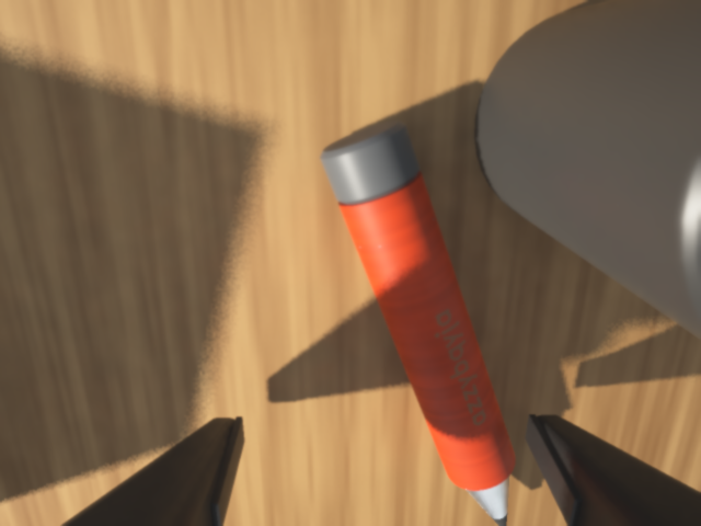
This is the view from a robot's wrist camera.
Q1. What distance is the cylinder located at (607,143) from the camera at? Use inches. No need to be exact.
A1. 2 in

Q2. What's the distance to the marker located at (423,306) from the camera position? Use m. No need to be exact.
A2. 0.10 m

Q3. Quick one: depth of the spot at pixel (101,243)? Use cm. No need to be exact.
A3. 11 cm

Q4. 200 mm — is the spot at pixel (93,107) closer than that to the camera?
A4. yes

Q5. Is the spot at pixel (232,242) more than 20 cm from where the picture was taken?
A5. no

